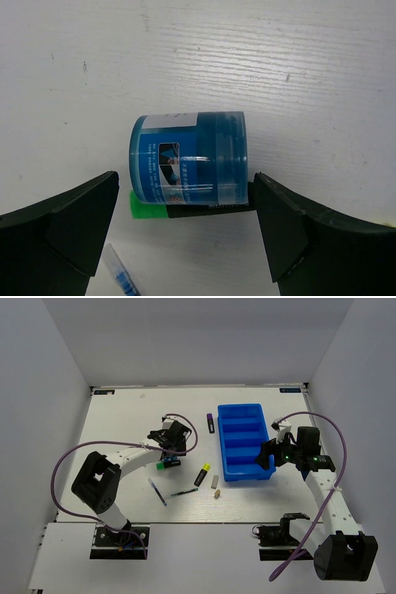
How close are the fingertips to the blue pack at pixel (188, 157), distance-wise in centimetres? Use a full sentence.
Distance from the claw tips to the blue pack at pixel (188, 157) is estimated at 1.5 cm.
